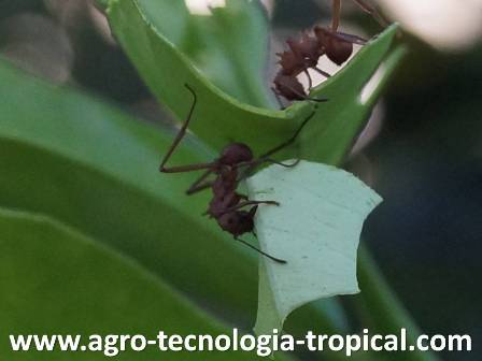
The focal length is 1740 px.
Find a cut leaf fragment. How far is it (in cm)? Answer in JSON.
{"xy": [307, 236], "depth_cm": 12.7}
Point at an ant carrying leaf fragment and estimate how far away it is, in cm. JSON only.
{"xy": [228, 181], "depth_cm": 14.4}
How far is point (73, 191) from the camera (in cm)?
13.8
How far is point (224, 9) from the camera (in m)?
0.142
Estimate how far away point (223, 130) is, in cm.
13.2
